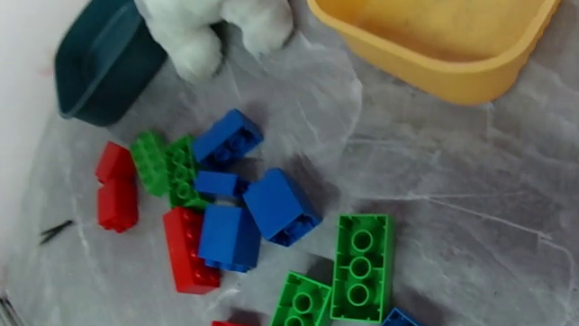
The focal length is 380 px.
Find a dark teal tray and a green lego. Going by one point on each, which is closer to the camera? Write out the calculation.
Dark teal tray: pixel (121, 65), depth ≈ 33.4 cm
Green lego: pixel (366, 236), depth ≈ 23.3 cm
Depths: 23.3 < 33.4
Answer: green lego
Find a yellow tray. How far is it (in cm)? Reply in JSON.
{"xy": [448, 7], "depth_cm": 26.1}
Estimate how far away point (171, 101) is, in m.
0.36
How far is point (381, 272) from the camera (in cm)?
22.2
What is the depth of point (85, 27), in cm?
44.7
